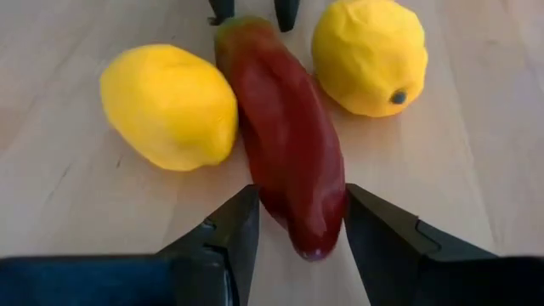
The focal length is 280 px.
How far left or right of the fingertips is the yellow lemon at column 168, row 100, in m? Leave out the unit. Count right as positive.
-0.049
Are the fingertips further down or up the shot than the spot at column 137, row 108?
down
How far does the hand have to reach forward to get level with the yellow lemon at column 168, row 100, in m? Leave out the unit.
0.006
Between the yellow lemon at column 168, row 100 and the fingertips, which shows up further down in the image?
the fingertips
